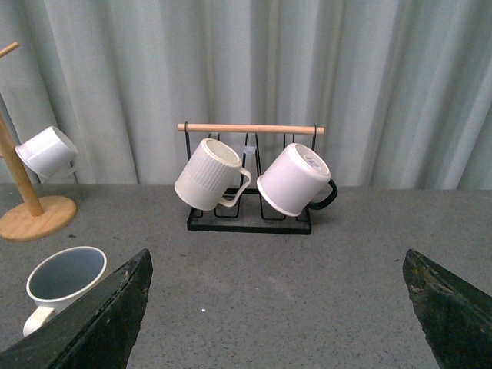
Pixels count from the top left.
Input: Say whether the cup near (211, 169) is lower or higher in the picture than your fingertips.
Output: Higher.
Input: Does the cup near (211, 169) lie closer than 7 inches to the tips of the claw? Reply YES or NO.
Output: NO.
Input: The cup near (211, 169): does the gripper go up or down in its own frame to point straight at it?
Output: Down.
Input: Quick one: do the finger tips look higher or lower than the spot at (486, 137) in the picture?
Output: Lower.
